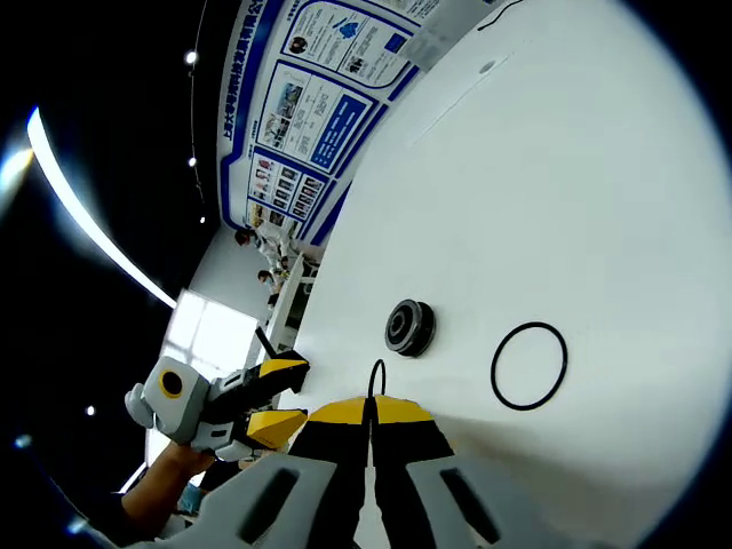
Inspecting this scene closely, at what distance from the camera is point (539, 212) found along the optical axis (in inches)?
4.64

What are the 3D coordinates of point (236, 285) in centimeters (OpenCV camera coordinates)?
(-231.3, 3.9, 371.5)

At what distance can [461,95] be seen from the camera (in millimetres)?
289

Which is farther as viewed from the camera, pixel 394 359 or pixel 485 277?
pixel 394 359

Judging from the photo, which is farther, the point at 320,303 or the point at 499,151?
the point at 320,303

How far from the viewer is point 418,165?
0.339 meters

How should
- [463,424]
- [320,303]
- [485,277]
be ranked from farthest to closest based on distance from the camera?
[320,303], [485,277], [463,424]

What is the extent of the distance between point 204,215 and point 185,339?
205.3cm

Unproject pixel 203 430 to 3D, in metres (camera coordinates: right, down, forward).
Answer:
(-0.154, 0.136, 0.151)

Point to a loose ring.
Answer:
[528, 365]

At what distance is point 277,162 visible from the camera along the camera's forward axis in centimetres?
253.3

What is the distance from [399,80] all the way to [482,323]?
7.210 feet

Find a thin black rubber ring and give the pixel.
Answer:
(376, 376)

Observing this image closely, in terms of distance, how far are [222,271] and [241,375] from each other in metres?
4.290

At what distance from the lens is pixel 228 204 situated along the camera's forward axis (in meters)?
3.344

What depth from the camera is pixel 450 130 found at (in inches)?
11.10

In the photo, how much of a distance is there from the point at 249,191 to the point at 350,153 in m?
1.700

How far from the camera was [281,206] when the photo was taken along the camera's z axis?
325.3 centimetres

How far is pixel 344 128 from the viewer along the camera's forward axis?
2035mm
